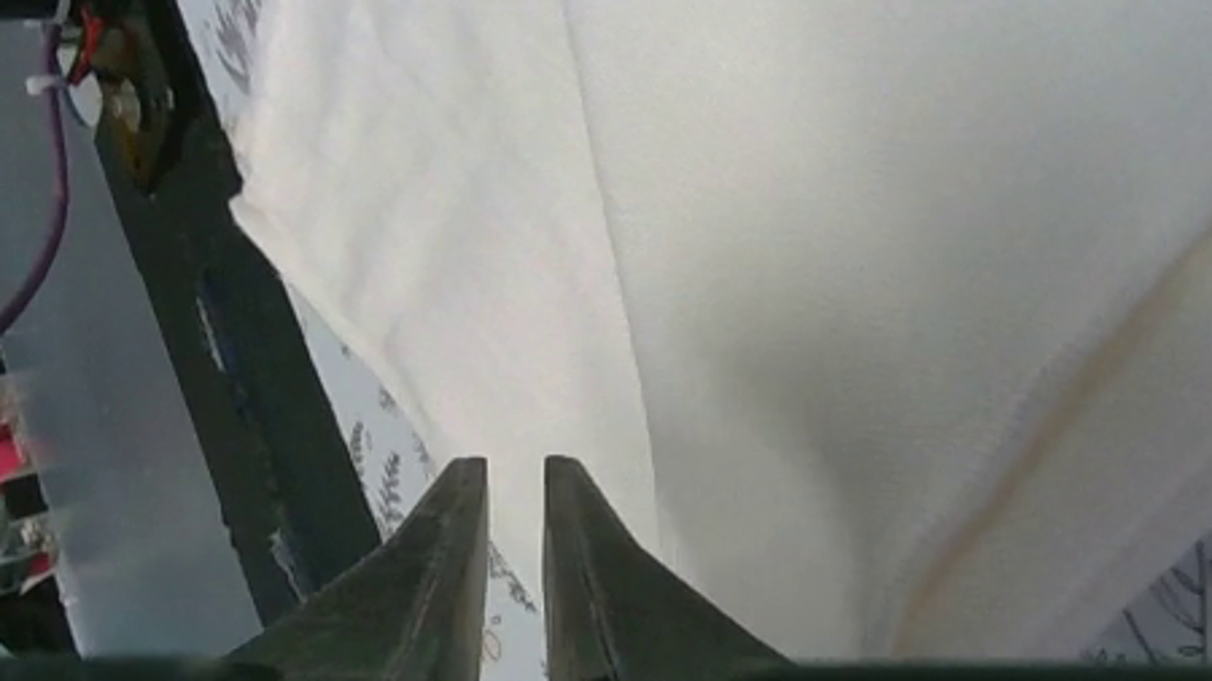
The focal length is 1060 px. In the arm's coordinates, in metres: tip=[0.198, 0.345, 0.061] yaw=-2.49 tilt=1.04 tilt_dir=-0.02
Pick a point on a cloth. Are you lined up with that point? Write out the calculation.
Cloth: at (795, 117)
Spot straight below the gripper: (752, 406)
Offset right in the image ≈ 0.006 m
Offset up in the image ≈ 0.049 m
Image right, in the arm's axes = (cos(yaw), sin(yaw)) = (cos(-2.49), sin(-2.49)) = (-0.795, -0.606)
Image up, in the arm's axes = (-sin(yaw), cos(yaw)) = (0.606, -0.795)
Move = offset right × image right + offset up × image up = 0.006 × (-0.795, -0.606) + 0.049 × (0.606, -0.795) = (0.025, -0.043) m
Target = tip + move = (0.198, 0.345) + (0.025, -0.043) = (0.223, 0.302) m
Length of the move = √(0.025² + (-0.043)²) = 0.050 m
Lined up (within 0.02 m)? 0.050 ≥ 0.02, so no
